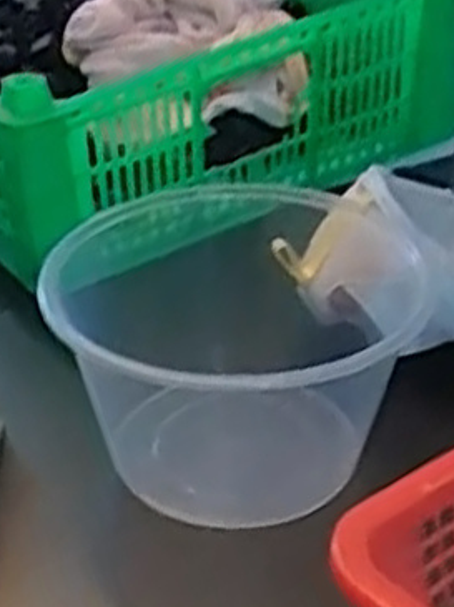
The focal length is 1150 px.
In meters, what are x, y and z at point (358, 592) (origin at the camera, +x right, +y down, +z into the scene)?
(0.038, 0.083, 0.326)

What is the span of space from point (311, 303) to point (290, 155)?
149 millimetres

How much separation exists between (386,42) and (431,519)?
365 mm

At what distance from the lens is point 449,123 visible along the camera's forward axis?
0.709m

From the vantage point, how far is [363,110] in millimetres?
669

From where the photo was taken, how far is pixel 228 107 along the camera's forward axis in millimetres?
653

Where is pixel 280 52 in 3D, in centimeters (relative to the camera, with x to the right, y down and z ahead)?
(2.6, -12.9, 61.9)

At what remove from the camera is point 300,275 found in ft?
1.754

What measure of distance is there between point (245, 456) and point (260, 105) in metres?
0.265

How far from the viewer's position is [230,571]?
1.693ft

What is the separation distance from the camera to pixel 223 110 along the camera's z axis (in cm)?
65.2

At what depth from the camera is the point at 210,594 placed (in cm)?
52.1

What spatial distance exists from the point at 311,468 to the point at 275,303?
21.7 cm

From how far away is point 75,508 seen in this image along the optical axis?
533 mm

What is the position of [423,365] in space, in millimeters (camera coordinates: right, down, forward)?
(87, 28, 525)

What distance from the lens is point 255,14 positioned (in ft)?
2.255
